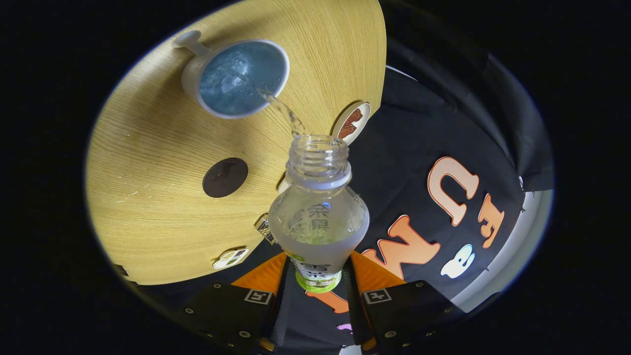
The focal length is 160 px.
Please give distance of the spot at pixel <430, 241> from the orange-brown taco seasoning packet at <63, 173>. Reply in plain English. No orange-brown taco seasoning packet in view, so I can't say.
